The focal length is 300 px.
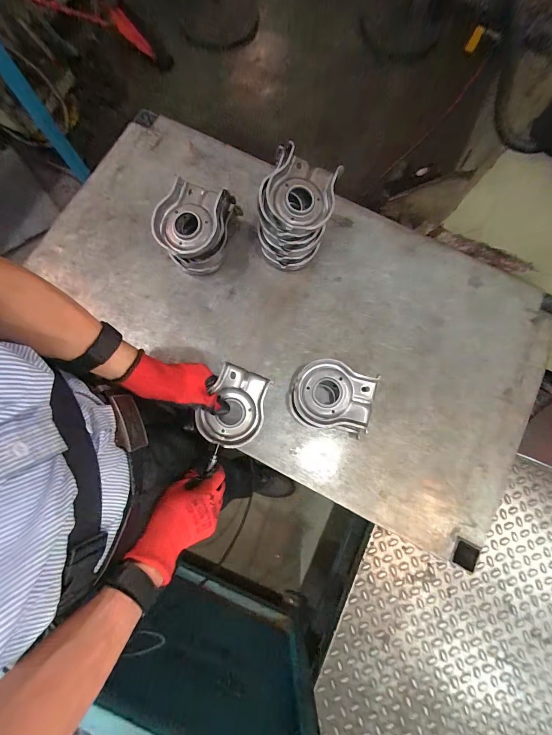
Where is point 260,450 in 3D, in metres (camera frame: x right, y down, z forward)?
(-0.026, 0.131, 0.474)

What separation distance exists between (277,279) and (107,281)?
30.7 centimetres

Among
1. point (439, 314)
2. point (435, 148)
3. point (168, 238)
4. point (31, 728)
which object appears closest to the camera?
point (31, 728)

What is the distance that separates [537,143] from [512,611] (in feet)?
3.66

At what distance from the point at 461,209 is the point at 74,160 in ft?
4.36

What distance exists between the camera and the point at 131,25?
1.47 meters

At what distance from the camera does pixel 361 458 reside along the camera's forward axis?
18.91 inches

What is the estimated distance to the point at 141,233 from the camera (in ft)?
1.85

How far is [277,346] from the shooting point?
0.52 m

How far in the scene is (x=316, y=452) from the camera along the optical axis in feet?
1.58

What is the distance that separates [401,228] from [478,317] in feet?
0.73

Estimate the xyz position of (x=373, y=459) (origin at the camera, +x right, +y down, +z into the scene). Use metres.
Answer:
(0.155, 0.148, 0.480)

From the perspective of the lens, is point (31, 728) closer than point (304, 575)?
Yes

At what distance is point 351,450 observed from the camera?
1.583 ft

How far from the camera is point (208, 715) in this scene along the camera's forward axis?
58.5 centimetres

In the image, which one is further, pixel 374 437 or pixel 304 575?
pixel 304 575

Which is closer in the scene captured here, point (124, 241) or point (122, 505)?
point (122, 505)

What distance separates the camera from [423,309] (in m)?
0.54

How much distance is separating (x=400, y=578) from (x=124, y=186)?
1186mm

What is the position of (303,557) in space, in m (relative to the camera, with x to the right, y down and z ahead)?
(0.102, 0.712, 1.121)

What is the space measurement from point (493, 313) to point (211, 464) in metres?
0.55

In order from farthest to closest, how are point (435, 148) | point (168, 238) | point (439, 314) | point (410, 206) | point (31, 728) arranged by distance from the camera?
point (410, 206) → point (435, 148) → point (439, 314) → point (168, 238) → point (31, 728)

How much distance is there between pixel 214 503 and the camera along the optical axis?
420mm
